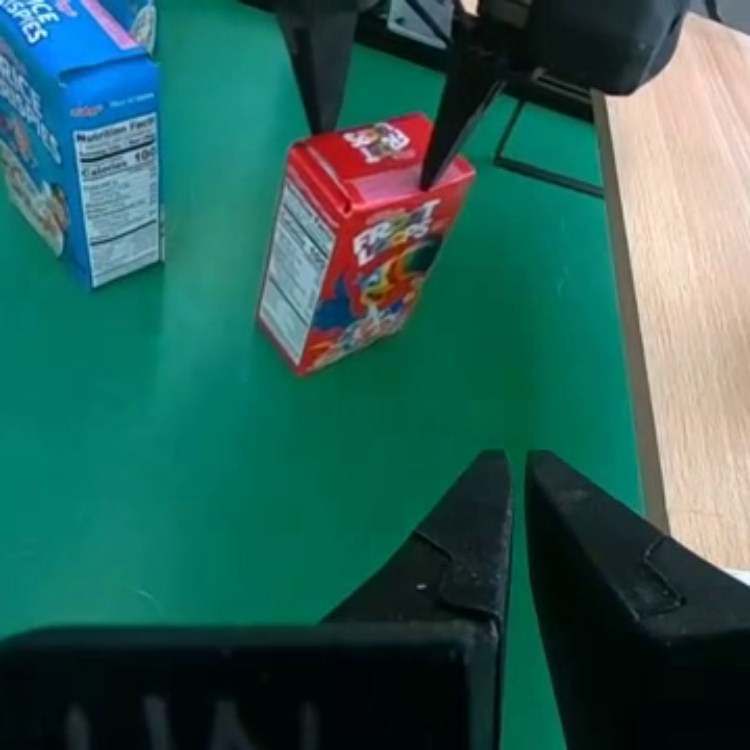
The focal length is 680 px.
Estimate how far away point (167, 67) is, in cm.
44.1
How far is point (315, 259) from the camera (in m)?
0.28
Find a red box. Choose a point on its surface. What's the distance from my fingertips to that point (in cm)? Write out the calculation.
Where the fingertips would meet: at (532, 486), depth: about 10.9 cm
Red box: at (361, 226), depth: about 27.3 cm
Forward = object depth - fingertip depth = 27.3 - 10.9 = 16.4 cm
Right of the fingertips: about -5.3 cm
Down from the fingertips: about -7.7 cm
Total distance = sqrt(forward^2 + right^2 + down^2) = sqrt(16.4^2 + (-5.3)^2 + (-7.7)^2) = 18.9 cm
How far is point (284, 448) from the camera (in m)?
0.33
